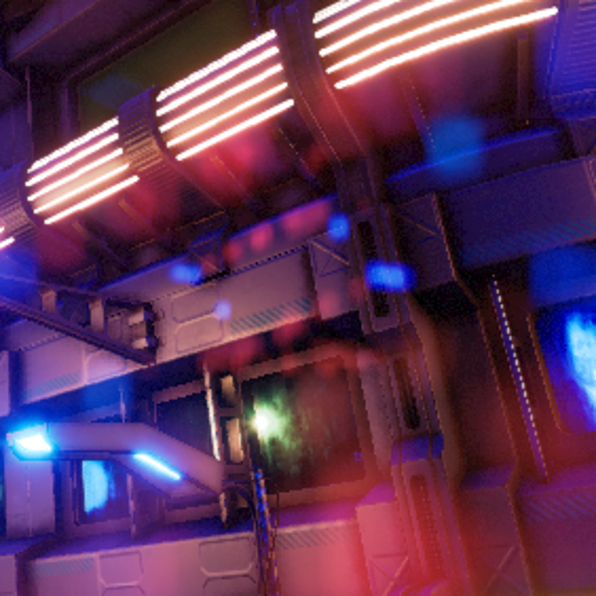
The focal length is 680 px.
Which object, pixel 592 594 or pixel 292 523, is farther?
pixel 292 523

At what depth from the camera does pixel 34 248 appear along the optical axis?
7317mm

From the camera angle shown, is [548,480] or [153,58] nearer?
[548,480]

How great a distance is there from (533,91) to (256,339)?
3238 millimetres

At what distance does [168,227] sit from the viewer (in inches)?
279

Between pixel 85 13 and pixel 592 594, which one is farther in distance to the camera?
pixel 85 13

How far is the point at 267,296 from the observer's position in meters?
6.26

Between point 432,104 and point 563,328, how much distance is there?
218cm

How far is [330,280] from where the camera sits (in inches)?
228

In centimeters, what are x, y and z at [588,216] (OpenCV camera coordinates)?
(216, -62, 512)

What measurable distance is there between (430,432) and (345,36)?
124 inches

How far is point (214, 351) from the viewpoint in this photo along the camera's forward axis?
6577mm

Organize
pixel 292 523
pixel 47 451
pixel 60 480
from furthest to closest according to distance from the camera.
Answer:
pixel 60 480, pixel 292 523, pixel 47 451

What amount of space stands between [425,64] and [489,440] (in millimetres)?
3035

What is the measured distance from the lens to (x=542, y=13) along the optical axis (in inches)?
200

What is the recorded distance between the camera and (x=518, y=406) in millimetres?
5443

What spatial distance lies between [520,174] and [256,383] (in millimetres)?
3326

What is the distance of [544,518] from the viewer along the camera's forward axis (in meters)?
4.81

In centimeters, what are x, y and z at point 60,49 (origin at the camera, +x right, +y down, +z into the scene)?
(-321, -335, 885)

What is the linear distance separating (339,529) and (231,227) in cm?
302

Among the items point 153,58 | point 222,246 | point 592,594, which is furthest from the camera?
point 153,58

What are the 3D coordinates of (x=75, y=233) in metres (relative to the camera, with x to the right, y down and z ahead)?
(-2.44, -0.71, 7.24)

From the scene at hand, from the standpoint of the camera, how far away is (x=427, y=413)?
5.18 metres
